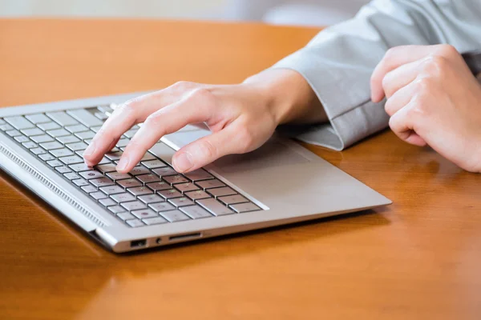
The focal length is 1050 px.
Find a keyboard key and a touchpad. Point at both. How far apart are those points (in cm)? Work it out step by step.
Keyboard key: pixel (215, 206), depth ≈ 64.2 cm
Touchpad: pixel (249, 159), depth ≈ 73.6 cm
Offset across the image ≈ 3.6 cm
Depth offset = 73.6 - 64.2 = 9.4 cm
Total distance = √(offset across the image² + depth offset²) = √(3.6² + 9.4²) = 10.1 cm
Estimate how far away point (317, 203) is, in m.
0.665
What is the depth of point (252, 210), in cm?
64.6
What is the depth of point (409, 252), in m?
0.632
